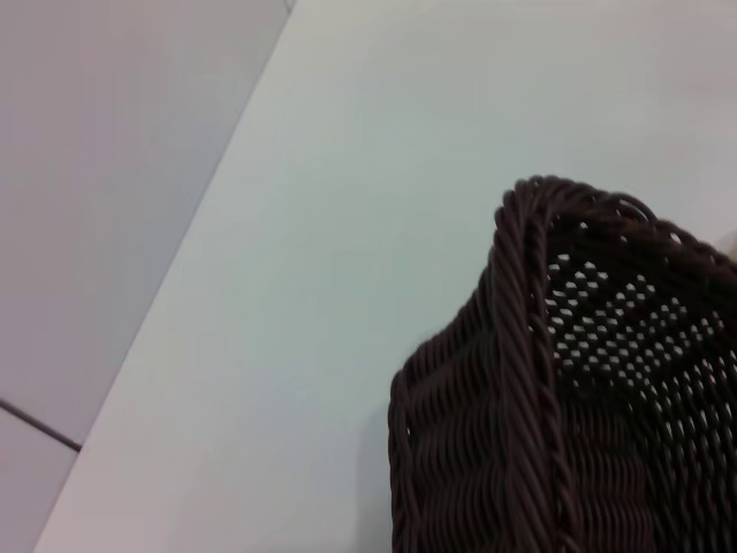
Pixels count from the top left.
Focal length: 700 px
1. Which has the larger depth value, point x=385, y=63 or point x=400, y=241?
a) point x=400, y=241
b) point x=385, y=63
b)
2. How far from the camera would you say point x=640, y=86 is?
a) 46.6 cm
b) 9.5 cm
c) 27.4 cm
d) 16.1 cm
a)
3. Straight-line distance, point x=316, y=175 to point x=118, y=423?
a) 20.7 cm
b) 35.9 cm
c) 62.3 cm
a)
4. the camera and point x=316, y=175 less than 24 cm apart?
a) No
b) Yes
a)
5. Estimate depth: point x=118, y=423.
a) 89.1 cm
b) 395.4 cm
c) 187.7 cm
d) 42.3 cm
d)
